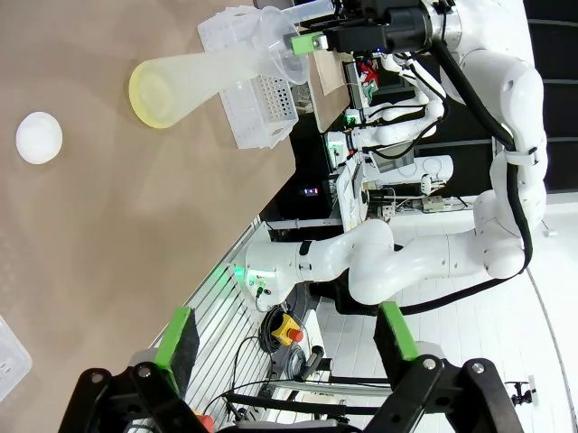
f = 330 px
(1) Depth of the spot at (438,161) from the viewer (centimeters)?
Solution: 420.6 centimetres
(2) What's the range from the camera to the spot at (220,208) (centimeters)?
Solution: 57.2 centimetres
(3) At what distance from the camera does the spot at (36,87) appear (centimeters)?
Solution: 24.7 centimetres
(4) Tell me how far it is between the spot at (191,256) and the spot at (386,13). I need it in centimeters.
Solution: 43.5 centimetres
